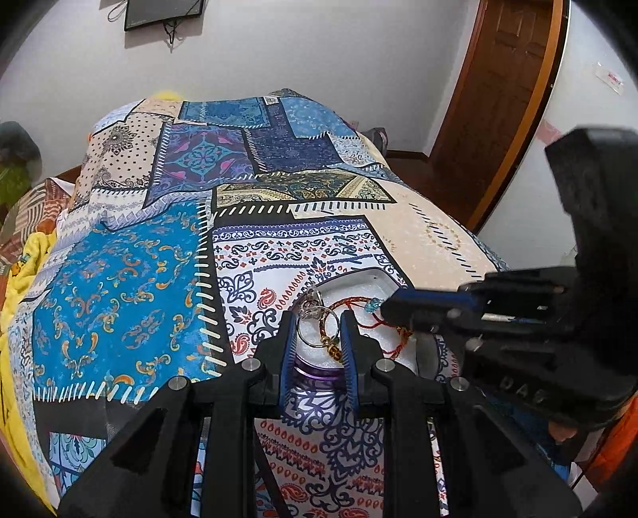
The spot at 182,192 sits 32.1 cm from the camera.
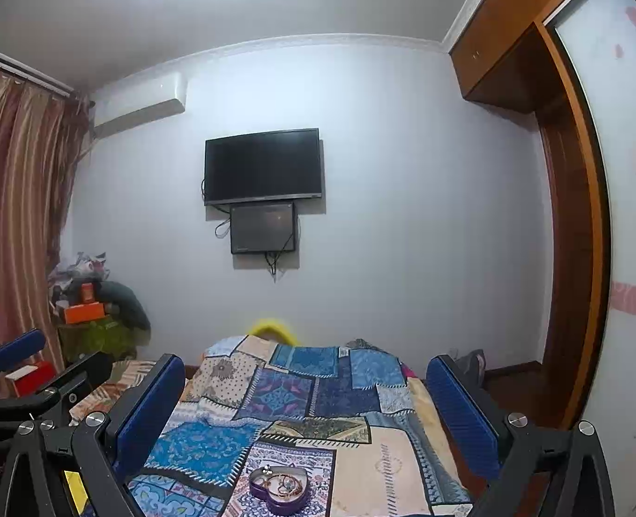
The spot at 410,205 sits 173.8 cm from the camera.
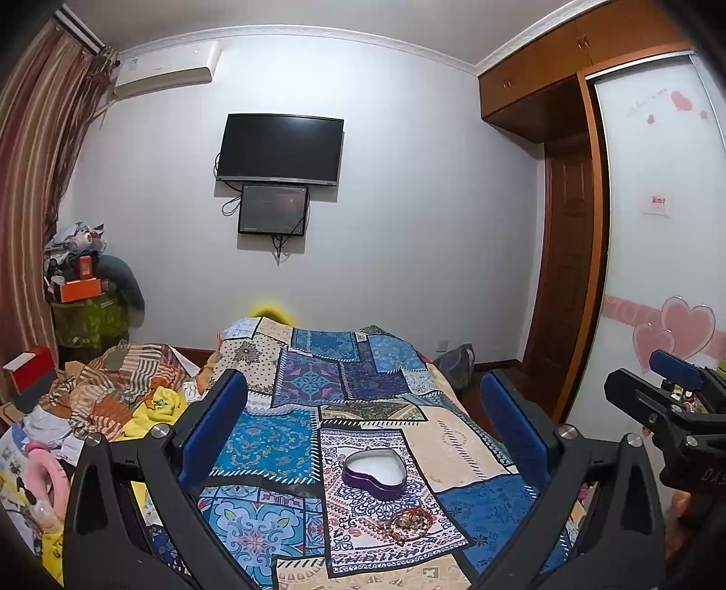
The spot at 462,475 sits 39.6 cm from the camera.
